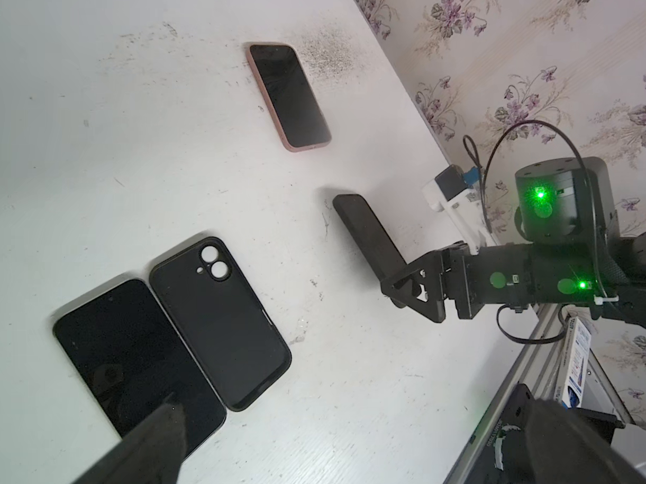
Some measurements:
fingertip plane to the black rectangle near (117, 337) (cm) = 16.2
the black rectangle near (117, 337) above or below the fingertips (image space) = above
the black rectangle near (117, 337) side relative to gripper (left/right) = left
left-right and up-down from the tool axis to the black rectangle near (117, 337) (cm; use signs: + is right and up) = -20.2, -12.8
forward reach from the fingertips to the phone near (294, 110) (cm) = 42.8
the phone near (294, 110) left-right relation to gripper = left
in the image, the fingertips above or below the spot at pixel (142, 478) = above
